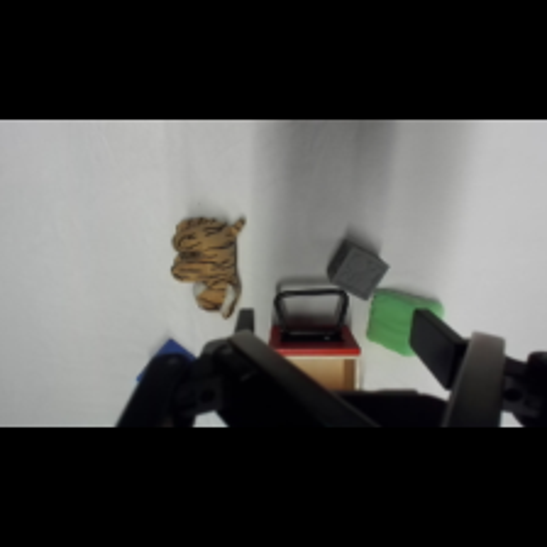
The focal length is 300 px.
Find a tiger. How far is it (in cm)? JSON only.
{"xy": [206, 260], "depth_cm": 37.6}
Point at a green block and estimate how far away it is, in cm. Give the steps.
Location: (401, 321)
Endpoints: (395, 350), (412, 294)
Size in pixels = √((412 − 395)² + (350 − 294)²) = 59 px
True size ≈ 8.5 cm
Depth = focal length × true size / size in pixels = 300 × 8.5 / 59 = 43.2 cm
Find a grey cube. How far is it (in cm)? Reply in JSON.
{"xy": [357, 264], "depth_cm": 38.3}
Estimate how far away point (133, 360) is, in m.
0.491
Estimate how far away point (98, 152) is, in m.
0.402
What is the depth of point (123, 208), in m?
0.422
